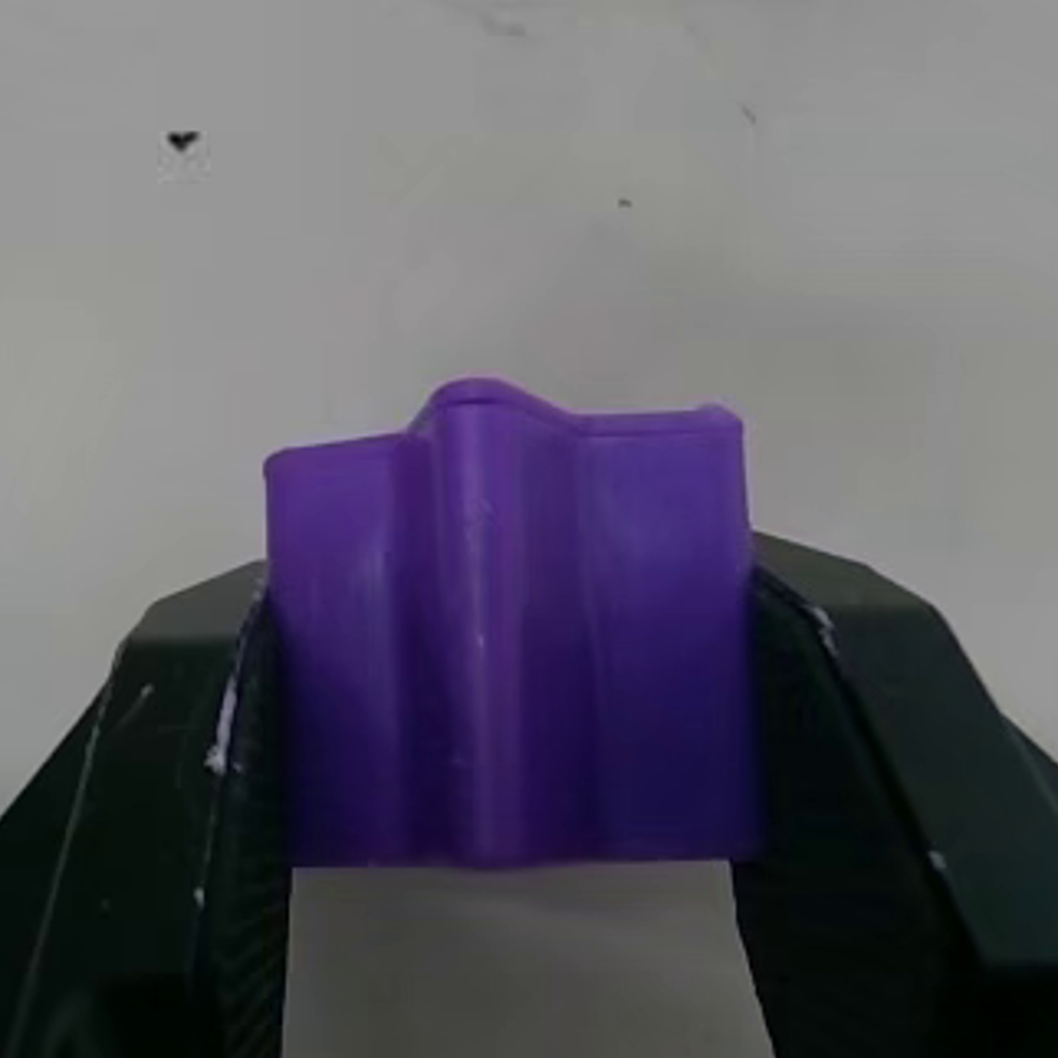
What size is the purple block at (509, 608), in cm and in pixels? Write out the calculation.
True size: about 2.9 cm
Edges: (504, 381), (516, 864)
Size in the image = sqrt((516 - 504)^2 + (864 - 381)^2) = 483 px
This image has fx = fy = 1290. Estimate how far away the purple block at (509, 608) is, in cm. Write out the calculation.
Depth = focal length * true size / size in the image = 1290 * 2.9 / 483 = 7.7 cm
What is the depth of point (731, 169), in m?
0.121
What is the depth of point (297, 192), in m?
0.121
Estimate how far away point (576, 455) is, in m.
0.082
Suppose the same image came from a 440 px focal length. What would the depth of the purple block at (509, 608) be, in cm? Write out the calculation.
Depth = focal length * true size / size in the image = 440 * 2.9 / 483 = 2.6 cm
